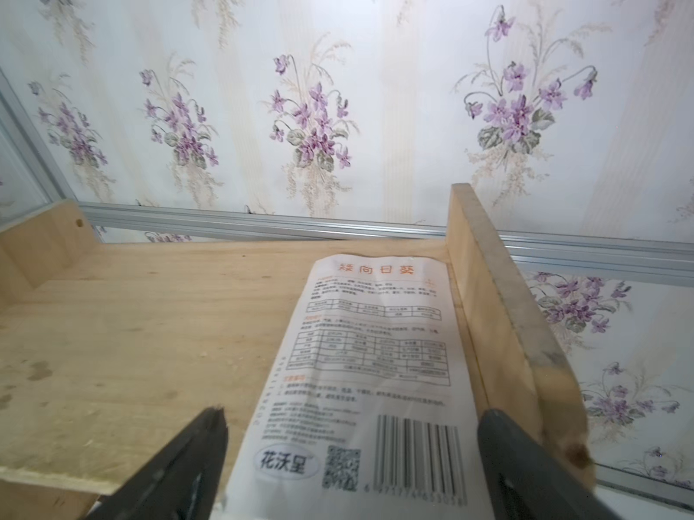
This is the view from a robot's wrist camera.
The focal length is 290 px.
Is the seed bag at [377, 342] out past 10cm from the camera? Yes
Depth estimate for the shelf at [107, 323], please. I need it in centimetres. Around 21.7cm
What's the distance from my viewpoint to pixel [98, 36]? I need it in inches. Around 15.3in
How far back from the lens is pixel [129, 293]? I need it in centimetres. Around 24.5cm
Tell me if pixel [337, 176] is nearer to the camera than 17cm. No
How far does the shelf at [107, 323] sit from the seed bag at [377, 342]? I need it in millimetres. Around 202mm
